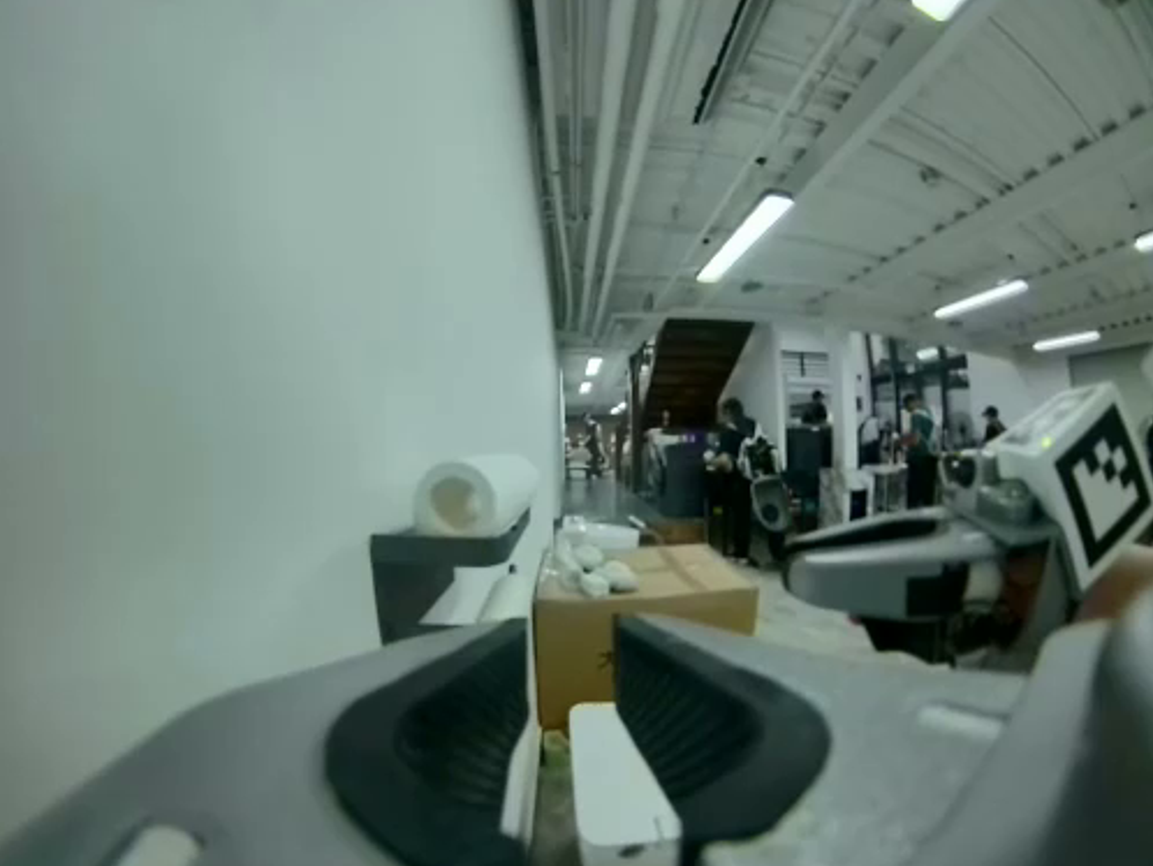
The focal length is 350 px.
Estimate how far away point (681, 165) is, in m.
1.42
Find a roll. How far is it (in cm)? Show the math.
Position in the image: (466, 498)
Edges: (476, 457), (476, 536)
Size in the image = 536 - 457 = 79 px
Actual size ~ 5.2 cm
Depth = focal length * actual size / size in the image = 350 * 5.2 / 79 = 23.0 cm
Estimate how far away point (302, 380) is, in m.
0.15
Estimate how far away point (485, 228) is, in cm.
52.9
